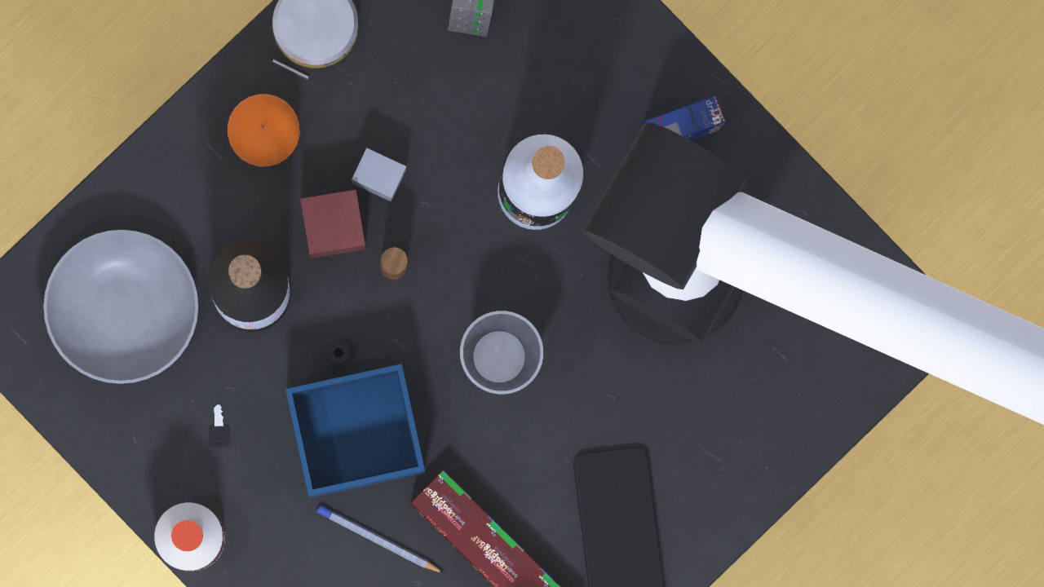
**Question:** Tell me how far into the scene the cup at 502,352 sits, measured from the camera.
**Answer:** approximately 4.46 m

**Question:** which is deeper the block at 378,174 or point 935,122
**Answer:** point 935,122

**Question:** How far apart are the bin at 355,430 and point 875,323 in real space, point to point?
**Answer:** approximately 0.68 m

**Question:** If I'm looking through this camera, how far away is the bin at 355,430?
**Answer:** approximately 4.45 m

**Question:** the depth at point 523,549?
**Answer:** approximately 4.41 m

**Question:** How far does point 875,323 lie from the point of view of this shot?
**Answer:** approximately 3.98 m

